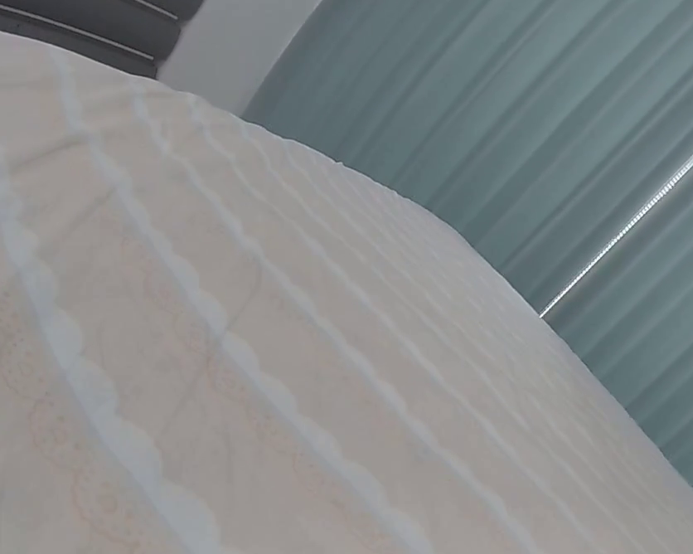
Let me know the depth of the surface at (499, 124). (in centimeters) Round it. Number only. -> 145
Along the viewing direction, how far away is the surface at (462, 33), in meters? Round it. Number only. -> 1.55
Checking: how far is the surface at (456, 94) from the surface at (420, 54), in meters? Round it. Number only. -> 0.25
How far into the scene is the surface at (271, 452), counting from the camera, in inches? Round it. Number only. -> 6
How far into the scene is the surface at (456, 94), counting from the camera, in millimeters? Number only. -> 1550
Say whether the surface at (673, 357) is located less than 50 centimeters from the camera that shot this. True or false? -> False.
